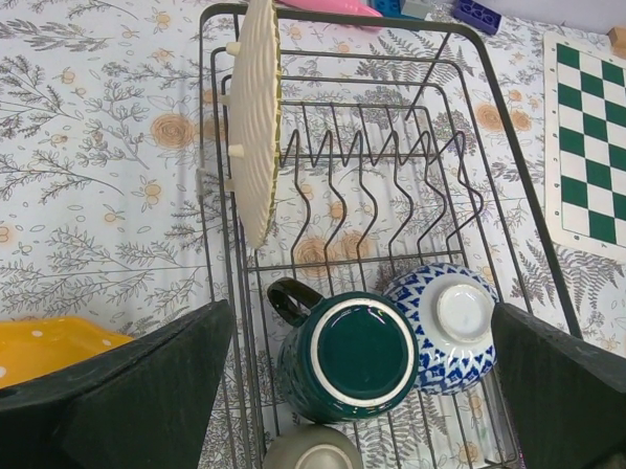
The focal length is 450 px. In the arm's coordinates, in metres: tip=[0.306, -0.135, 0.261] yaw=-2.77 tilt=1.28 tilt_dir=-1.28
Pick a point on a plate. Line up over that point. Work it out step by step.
Plate: at (12, 351)
Spot straight below the gripper: (292, 378)
Offset right in the picture ≈ -0.194 m
Offset up in the picture ≈ 0.020 m
Picture right, in the arm's axes = (cos(yaw), sin(yaw)) = (cos(-2.77), sin(-2.77)) = (-0.932, -0.363)
Picture up, in the arm's axes = (-sin(yaw), cos(yaw)) = (0.363, -0.932)
Move = offset right × picture right + offset up × picture up = -0.194 × (-0.932, -0.363) + 0.020 × (0.363, -0.932) = (0.188, 0.052) m
Target = tip + move = (0.306, -0.135) + (0.188, 0.052) = (0.494, -0.083) m
Length of the move = √(0.188² + 0.052²) = 0.195 m
Lined up already (within 0.02 m)? 0.195 ≥ 0.02, so no
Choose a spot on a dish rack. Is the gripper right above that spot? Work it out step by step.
Dish rack: at (394, 203)
Spot straight below the gripper: (292, 378)
Offset right in the picture ≈ 0.103 m
Offset up in the picture ≈ 0.188 m
Picture right, in the arm's axes = (cos(yaw), sin(yaw)) = (cos(-2.77), sin(-2.77)) = (-0.932, -0.363)
Picture up, in the arm's axes = (-sin(yaw), cos(yaw)) = (0.363, -0.932)
Move = offset right × picture right + offset up × picture up = 0.103 × (-0.932, -0.363) + 0.188 × (0.363, -0.932) = (-0.028, -0.213) m
Target = tip + move = (0.306, -0.135) + (-0.028, -0.213) = (0.278, -0.348) m
Length of the move = √((-0.028)² + (-0.213)²) = 0.215 m
Lined up (within 0.02 m)? 0.215 ≥ 0.02, so no
